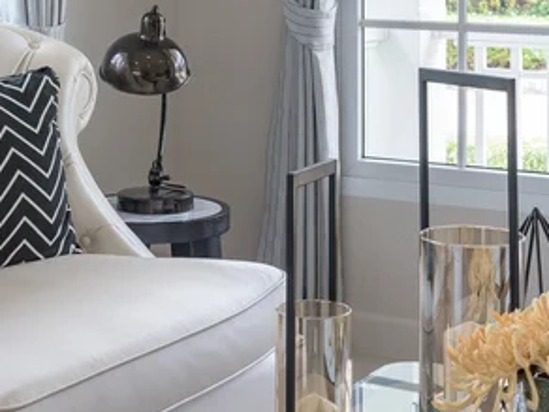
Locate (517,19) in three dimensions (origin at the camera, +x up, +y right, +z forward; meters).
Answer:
(0.55, 0.72, 4.59)

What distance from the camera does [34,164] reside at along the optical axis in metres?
3.43

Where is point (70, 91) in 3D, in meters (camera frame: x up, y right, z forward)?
(0.28, -0.50, 3.79)

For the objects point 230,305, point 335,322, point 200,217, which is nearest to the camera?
point 335,322

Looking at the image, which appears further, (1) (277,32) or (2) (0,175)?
(1) (277,32)

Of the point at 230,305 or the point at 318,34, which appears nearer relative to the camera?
the point at 230,305

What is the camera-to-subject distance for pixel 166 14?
512 centimetres

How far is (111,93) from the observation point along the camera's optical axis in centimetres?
488

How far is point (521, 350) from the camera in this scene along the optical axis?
2.05 m

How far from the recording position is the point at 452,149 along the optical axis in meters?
4.77

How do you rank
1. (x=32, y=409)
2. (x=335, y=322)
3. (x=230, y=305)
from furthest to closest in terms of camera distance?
(x=230, y=305), (x=32, y=409), (x=335, y=322)

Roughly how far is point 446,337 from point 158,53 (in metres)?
1.85

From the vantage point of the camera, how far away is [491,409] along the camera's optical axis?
8.09 feet

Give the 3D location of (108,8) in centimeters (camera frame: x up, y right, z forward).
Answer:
(63, -53, 487)

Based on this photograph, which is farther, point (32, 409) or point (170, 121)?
point (170, 121)

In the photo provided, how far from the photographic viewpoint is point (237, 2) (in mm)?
5028

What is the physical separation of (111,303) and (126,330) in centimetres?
15

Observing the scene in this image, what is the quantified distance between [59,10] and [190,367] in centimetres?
168

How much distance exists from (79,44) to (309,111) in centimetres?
74

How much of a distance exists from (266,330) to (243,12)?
6.14 feet

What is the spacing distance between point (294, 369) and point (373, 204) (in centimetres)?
271

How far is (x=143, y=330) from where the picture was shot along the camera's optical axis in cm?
302

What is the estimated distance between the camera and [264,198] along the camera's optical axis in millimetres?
5055
